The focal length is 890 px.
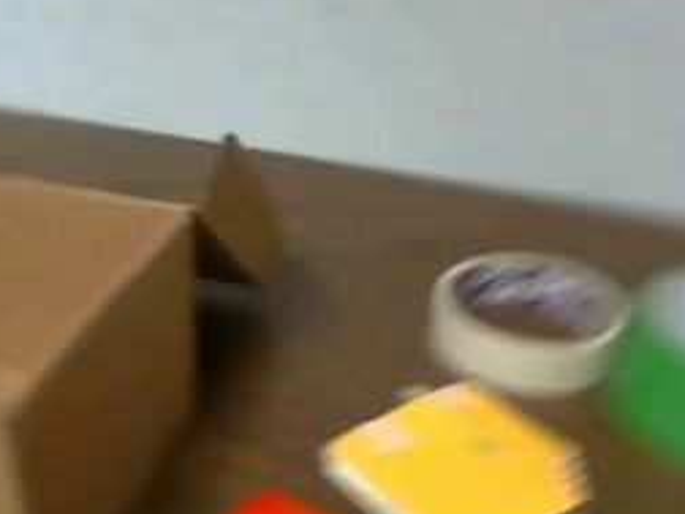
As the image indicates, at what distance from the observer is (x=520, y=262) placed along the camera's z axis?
48.6 cm

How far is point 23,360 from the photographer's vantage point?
405 millimetres

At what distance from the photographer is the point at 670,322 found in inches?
16.59

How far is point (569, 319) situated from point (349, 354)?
0.122 meters

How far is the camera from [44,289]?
0.383 metres

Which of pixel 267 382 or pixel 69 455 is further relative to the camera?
pixel 267 382

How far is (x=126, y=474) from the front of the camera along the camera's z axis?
1.049 feet

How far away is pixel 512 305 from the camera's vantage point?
489 millimetres

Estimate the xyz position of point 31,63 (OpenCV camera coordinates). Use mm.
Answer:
(-250, -155, 693)

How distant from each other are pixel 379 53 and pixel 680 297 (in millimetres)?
274

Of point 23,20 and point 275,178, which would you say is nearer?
point 275,178

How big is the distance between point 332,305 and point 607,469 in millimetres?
164

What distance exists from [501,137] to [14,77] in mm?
386

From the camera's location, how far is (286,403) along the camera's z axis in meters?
0.401

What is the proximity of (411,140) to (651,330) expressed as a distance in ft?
0.921

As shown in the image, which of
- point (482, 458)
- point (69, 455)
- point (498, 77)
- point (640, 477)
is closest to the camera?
point (69, 455)

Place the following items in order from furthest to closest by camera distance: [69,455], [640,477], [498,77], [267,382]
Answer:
1. [498,77]
2. [267,382]
3. [640,477]
4. [69,455]

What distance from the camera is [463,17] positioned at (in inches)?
23.11

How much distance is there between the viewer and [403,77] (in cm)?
61.5

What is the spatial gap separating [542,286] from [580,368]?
0.245ft

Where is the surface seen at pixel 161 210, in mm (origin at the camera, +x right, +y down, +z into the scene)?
(-73, -18, 348)

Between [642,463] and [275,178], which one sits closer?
[642,463]

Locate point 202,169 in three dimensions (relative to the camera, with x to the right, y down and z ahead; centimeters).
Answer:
(-10.1, -6.2, 62.8)
